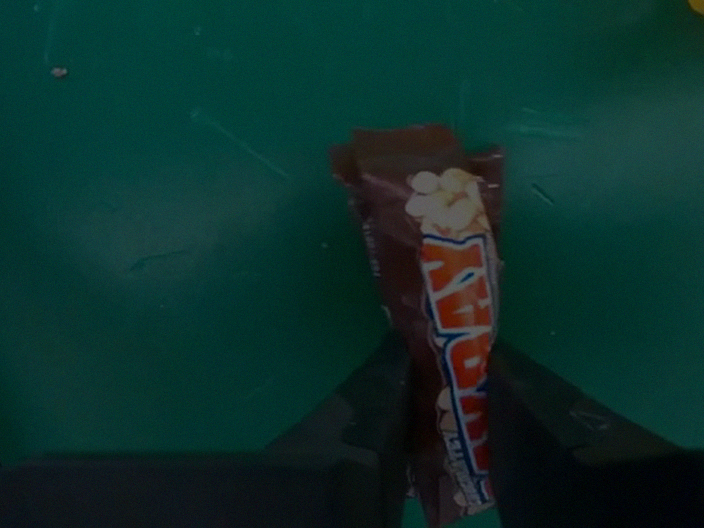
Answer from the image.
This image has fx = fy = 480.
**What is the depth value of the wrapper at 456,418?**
Roughly 8.3 centimetres from the viewpoint.

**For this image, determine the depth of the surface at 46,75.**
That's 11.4 centimetres.

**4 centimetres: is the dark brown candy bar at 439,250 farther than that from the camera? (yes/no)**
yes

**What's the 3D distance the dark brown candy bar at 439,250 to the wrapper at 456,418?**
roughly 3.0 centimetres

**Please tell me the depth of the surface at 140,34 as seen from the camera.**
About 10.9 centimetres.

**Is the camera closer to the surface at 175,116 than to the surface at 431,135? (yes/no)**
no

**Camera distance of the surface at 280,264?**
Depth: 11.6 centimetres.

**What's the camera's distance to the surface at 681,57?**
I'd say 9.3 centimetres.

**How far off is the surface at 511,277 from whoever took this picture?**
About 10.8 centimetres from the camera.

